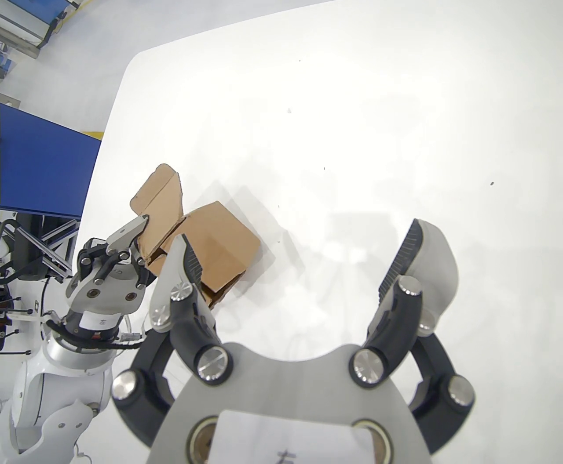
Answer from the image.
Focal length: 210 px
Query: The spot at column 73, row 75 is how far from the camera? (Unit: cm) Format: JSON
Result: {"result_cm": 245.6}
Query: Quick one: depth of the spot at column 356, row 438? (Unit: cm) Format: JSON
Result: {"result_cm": 4.3}
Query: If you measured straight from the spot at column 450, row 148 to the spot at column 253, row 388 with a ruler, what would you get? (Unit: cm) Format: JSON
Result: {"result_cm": 26.8}
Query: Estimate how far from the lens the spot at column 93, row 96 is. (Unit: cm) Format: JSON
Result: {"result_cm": 207.6}
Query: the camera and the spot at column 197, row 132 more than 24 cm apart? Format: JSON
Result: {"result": true}
